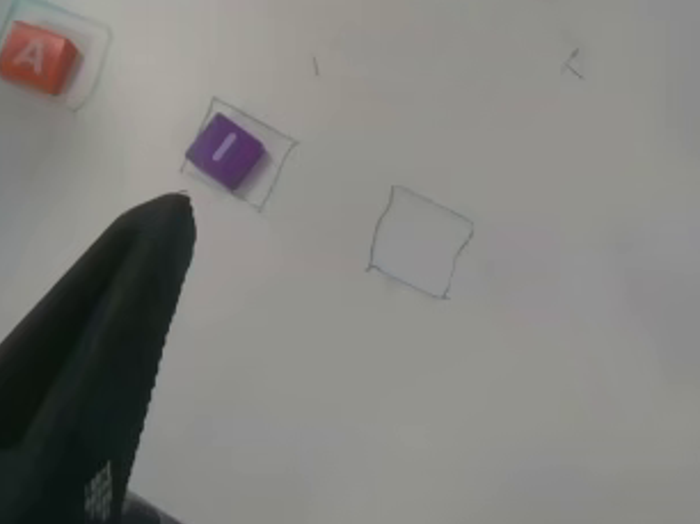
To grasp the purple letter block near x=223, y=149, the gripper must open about 3.2 centimeters.
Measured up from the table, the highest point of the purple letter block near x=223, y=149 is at 1.5 centimeters.
